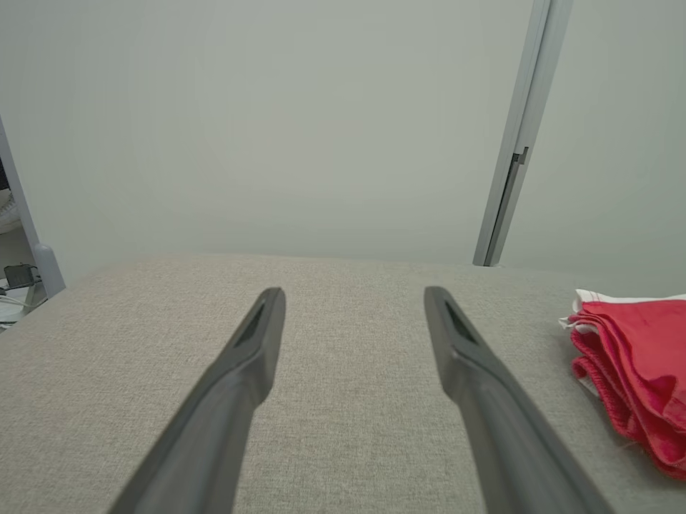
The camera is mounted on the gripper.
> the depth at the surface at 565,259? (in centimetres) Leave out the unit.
79.4
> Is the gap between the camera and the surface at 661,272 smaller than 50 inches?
yes
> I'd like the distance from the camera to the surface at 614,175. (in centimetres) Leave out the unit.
71.0
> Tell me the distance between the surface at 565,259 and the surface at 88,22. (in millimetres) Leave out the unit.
1055
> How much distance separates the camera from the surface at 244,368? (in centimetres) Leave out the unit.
7.4
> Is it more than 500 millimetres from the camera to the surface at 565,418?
no
